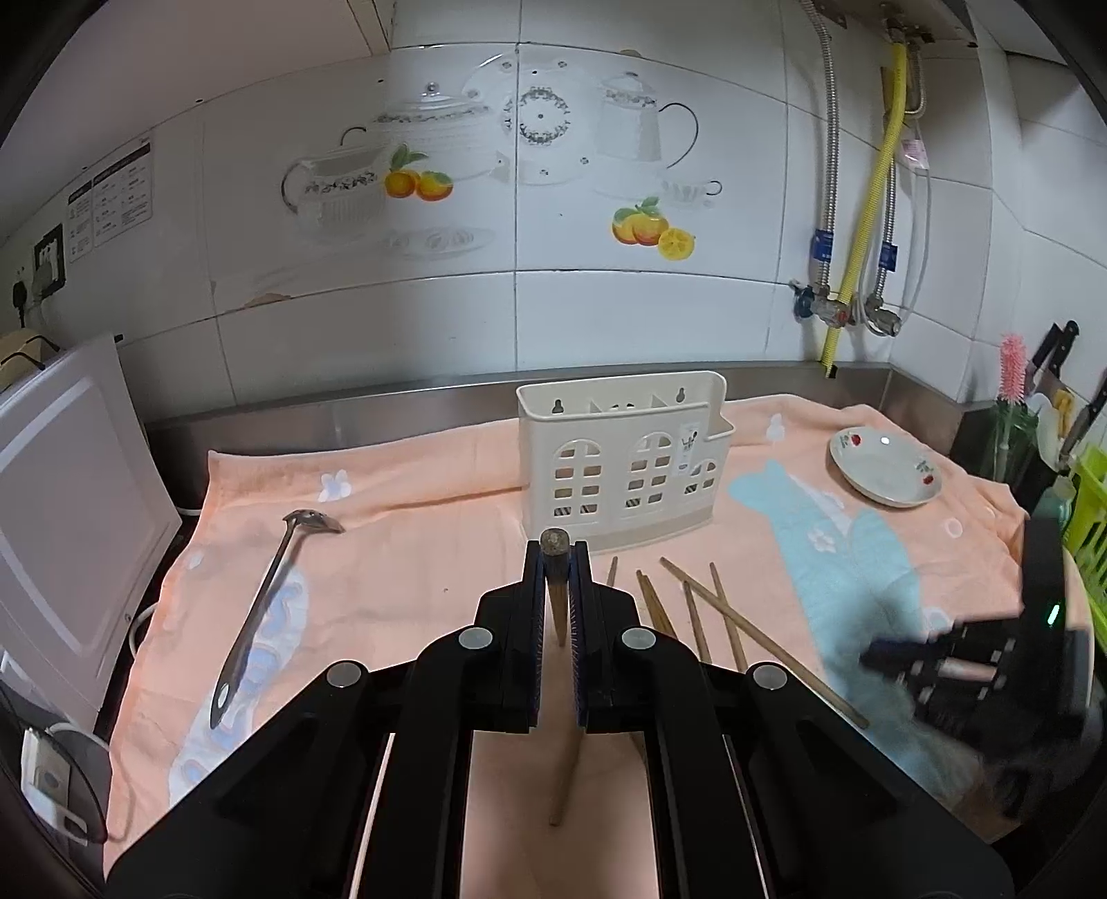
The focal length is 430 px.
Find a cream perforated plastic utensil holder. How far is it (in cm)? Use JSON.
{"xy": [624, 457], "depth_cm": 33.4}
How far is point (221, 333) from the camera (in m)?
0.34
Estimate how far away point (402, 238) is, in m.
0.35
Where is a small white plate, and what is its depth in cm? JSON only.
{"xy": [885, 466], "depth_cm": 48.7}
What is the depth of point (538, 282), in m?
0.41
